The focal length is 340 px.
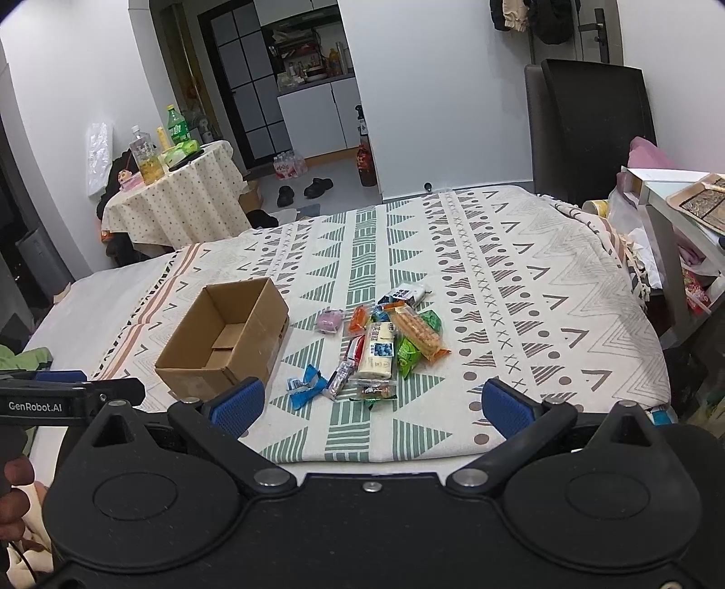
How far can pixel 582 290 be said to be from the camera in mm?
489

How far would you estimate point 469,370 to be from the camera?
44.2 cm

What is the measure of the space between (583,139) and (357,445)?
859mm

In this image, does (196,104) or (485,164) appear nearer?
(485,164)

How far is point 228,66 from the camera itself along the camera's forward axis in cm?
265.0

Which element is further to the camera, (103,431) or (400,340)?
(400,340)

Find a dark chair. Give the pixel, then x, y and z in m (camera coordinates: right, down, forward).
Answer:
(589,132), at (0.563, -0.429, 0.662)

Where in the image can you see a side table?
(655, 188)

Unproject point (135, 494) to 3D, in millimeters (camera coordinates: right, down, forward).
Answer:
(-42, 35, 41)

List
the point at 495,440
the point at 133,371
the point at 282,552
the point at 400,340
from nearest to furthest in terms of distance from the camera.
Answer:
the point at 282,552 < the point at 495,440 < the point at 400,340 < the point at 133,371

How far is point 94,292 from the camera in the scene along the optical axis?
0.976m

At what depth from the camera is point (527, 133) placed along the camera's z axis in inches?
61.36

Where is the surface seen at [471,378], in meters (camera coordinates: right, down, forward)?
(0.134, 0.108, 0.431)

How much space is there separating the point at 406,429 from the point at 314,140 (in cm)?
291.7

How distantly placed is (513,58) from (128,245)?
7.149 feet

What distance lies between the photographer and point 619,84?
0.603 meters

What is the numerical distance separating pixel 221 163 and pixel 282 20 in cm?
215.2

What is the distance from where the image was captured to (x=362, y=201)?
2.071 m

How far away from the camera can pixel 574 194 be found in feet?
2.415
